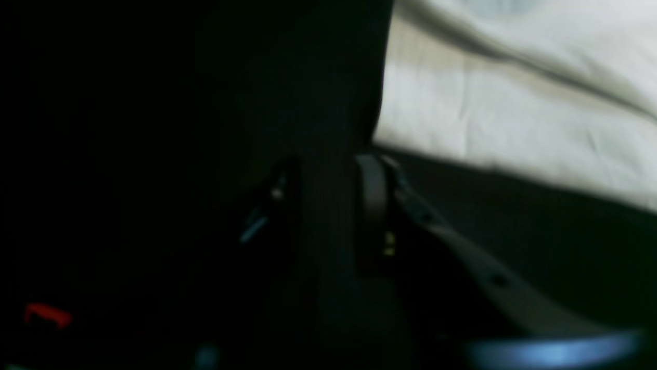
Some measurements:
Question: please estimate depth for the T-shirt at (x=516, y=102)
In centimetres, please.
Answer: The T-shirt at (x=516, y=102) has a depth from the camera of 18.9 centimetres.

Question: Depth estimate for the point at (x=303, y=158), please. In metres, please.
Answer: The camera is separated from the point at (x=303, y=158) by 0.185 metres.

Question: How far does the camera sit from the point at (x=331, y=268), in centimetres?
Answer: From the lens, the point at (x=331, y=268) is about 17.1 centimetres away.

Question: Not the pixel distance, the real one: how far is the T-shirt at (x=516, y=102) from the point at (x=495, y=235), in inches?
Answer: The segment joining the T-shirt at (x=516, y=102) and the point at (x=495, y=235) has a length of 3.6 inches.

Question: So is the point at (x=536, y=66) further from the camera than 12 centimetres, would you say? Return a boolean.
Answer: true

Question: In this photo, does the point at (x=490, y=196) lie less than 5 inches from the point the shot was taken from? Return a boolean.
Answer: false

